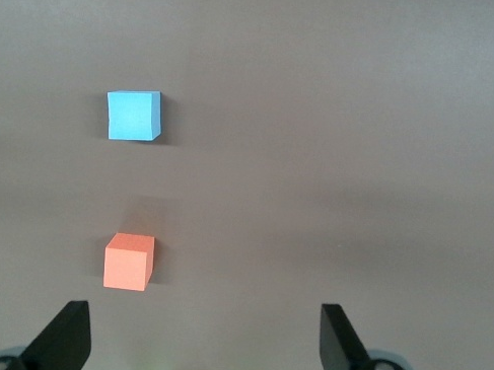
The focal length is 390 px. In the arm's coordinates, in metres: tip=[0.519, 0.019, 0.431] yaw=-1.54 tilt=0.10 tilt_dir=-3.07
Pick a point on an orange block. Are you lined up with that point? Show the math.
Orange block: at (129, 251)
Where the gripper would land: (223, 148)
Gap right in the picture: about -0.137 m
Gap up in the picture: about -0.143 m
Picture right, in the arm's axes = (cos(yaw), sin(yaw)) = (cos(-1.54), sin(-1.54)) = (0.031, -1.000)
Picture up, in the arm's axes = (-sin(yaw), cos(yaw)) = (1.000, 0.031)
Move = gap right * picture right + gap up * picture up = -0.137 * (0.031, -1.000) + (-0.143) * (1.000, 0.031) = (-0.147, 0.133) m
Target = tip + move = (0.519, 0.019) + (-0.147, 0.133) = (0.372, 0.152) m
Length of the move = sqrt((-0.147)^2 + 0.133^2) = 0.198 m
Lined up (within 0.02 m)? 0.198 >= 0.02, so no
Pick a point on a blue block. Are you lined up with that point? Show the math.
Blue block: at (134, 112)
Where the gripper would land: (223, 148)
Gap right in the picture: about -0.114 m
Gap up in the picture: about 0.059 m
Picture right, in the arm's axes = (cos(yaw), sin(yaw)) = (cos(-1.54), sin(-1.54)) = (0.031, -1.000)
Picture up, in the arm's axes = (-sin(yaw), cos(yaw)) = (1.000, 0.031)
Move = gap right * picture right + gap up * picture up = -0.114 * (0.031, -1.000) + 0.059 * (1.000, 0.031) = (0.055, 0.116) m
Target = tip + move = (0.519, 0.019) + (0.055, 0.116) = (0.574, 0.135) m
Length of the move = sqrt(0.055^2 + 0.116^2) = 0.128 m
Lined up (within 0.02 m)? 0.128 >= 0.02, so no
